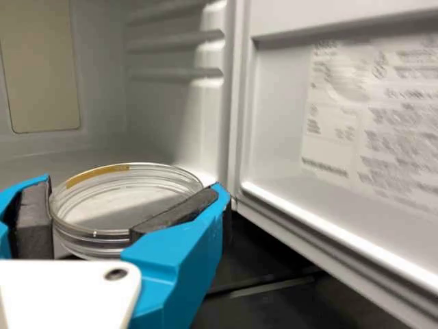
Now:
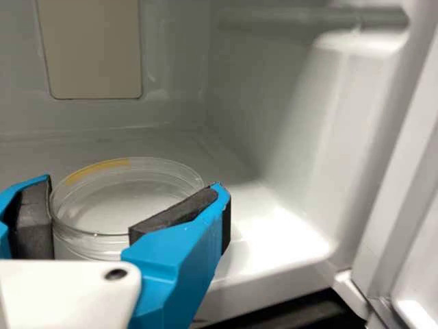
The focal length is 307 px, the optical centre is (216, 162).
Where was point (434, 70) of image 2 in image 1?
[233, 91]
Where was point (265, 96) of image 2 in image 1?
[169, 114]
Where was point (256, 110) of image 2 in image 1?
[165, 123]
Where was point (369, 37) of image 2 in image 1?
[211, 80]
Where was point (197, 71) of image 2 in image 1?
[118, 106]
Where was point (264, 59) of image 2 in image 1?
[165, 94]
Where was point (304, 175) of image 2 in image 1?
[197, 149]
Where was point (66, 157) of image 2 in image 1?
[36, 170]
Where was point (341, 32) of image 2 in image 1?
[200, 78]
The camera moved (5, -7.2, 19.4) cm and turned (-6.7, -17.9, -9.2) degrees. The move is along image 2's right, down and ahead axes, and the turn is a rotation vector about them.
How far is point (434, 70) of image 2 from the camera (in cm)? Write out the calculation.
Same point in image 1: (233, 91)
Lens distortion: small
With the camera's turn undone = (233, 91) rotated by (6.7, 17.9, 9.2) degrees = (353, 57)
Disparity in x = 353 - 434 = -81 px
Pixels from centre = 353 - 216 = 137 px
Depth = (focal length * move right - pixels from centre * move ahead) / disparity = (307 * 5 - 137 * 19.4) / (-81) = (1535 - 2657.8) / (-81) = -1122.8 / (-81) = 13.9 cm
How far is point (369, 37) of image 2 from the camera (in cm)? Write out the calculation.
Same point in image 1: (211, 80)
Lens distortion: small
With the camera's turn undone = (211, 80) rotated by (6.7, 17.9, 9.2) degrees = (329, 43)
Disparity in x = 329 - 369 = -40 px
Pixels from centre = 329 - 216 = 113 px
Depth = (focal length * move right - pixels from centre * move ahead) / disparity = (307 * 5 - 113 * 19.4) / (-40) = (1535 - 2192.2) / (-40) = -657.2 / (-40) = 16.4 cm
